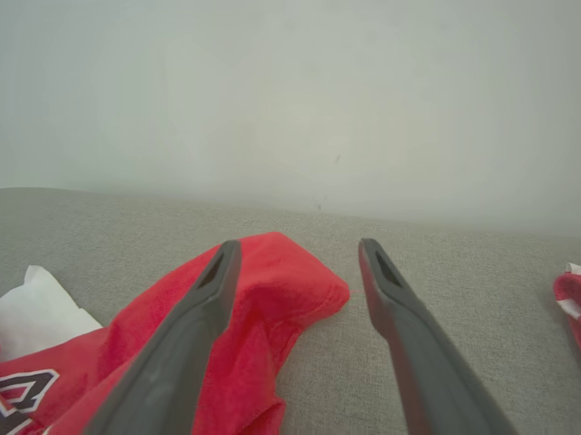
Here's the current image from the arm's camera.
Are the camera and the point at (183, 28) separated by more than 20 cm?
yes

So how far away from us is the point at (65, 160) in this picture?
Estimated at 54.4 cm.

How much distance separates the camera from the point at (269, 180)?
The camera is 47.3 cm from the point at (269, 180).

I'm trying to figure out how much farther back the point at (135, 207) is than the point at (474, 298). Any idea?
11.0 cm farther.

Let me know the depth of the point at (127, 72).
Maybe 41.8 cm.

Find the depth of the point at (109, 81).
43.4 cm from the camera.

